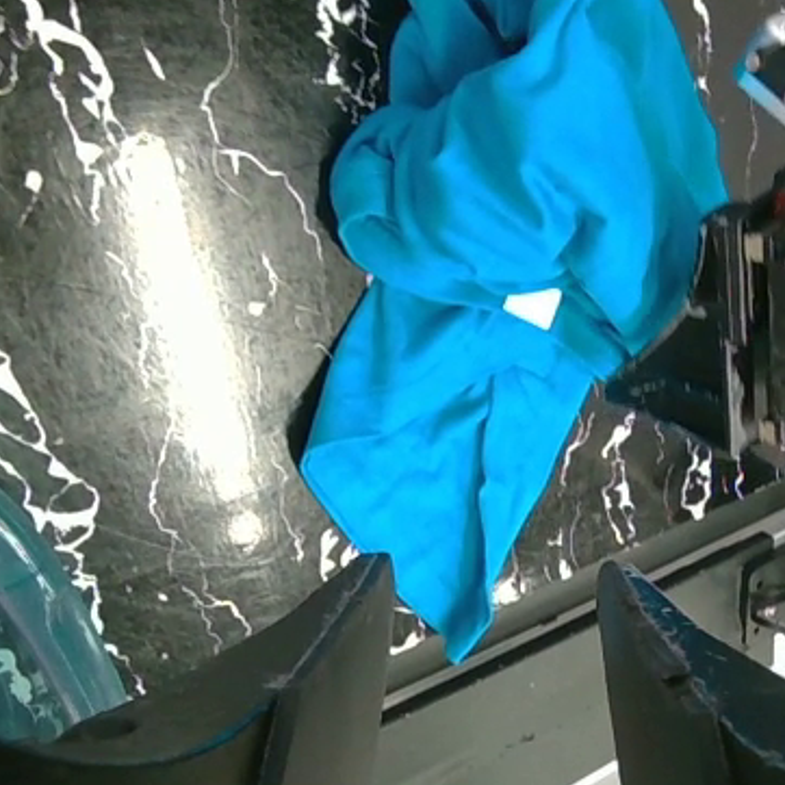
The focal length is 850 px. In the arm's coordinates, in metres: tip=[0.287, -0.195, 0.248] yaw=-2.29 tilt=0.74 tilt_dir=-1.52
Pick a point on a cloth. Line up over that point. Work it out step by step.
Cloth: at (534, 161)
Going straight down, the gripper lands at: (173, 321)
Offset right in the picture: about 0.106 m
Offset up in the picture: about 0.061 m
Picture right, in the arm's axes = (cos(yaw), sin(yaw)) = (cos(-2.29), sin(-2.29)) = (-0.659, -0.752)
Picture up, in the arm's axes = (-sin(yaw), cos(yaw)) = (0.752, -0.659)
Move = offset right * picture right + offset up * picture up = 0.106 * (-0.659, -0.752) + 0.061 * (0.752, -0.659) = (-0.024, -0.120) m
Target = tip + move = (0.287, -0.195) + (-0.024, -0.120) = (0.263, -0.315) m
Distance to move = sqrt((-0.024)^2 + (-0.120)^2) = 0.122 m
Lined up to begin with (within 0.02 m)? 0.122 >= 0.02, so no
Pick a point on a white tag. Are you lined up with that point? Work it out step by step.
White tag: at (534, 306)
Going straight down, the gripper lands at: (173, 321)
Offset right in the picture: about 0.146 m
Offset up in the picture: about -0.003 m
Picture right, in the arm's axes = (cos(yaw), sin(yaw)) = (cos(-2.29), sin(-2.29)) = (-0.659, -0.752)
Picture up, in the arm's axes = (-sin(yaw), cos(yaw)) = (0.752, -0.659)
Move = offset right * picture right + offset up * picture up = 0.146 * (-0.659, -0.752) + (-0.003) * (0.752, -0.659) = (-0.098, -0.108) m
Target = tip + move = (0.287, -0.195) + (-0.098, -0.108) = (0.189, -0.303) m
Distance to move = sqrt((-0.098)^2 + (-0.108)^2) = 0.146 m
Lined up (within 0.02 m)? 0.146 >= 0.02, so no
